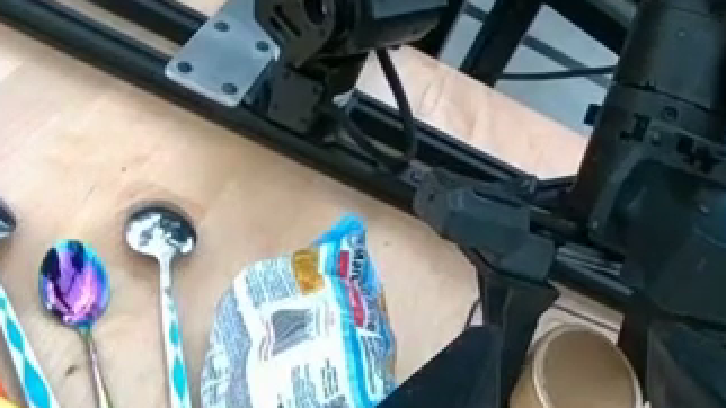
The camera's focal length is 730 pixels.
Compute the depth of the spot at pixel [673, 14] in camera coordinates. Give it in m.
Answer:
0.273
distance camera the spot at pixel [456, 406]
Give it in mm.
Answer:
76
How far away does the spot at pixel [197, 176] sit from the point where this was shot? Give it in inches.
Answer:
18.9
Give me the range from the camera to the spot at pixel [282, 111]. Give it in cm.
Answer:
49.6
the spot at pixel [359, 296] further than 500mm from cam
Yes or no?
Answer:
no
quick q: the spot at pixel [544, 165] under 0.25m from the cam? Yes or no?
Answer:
no
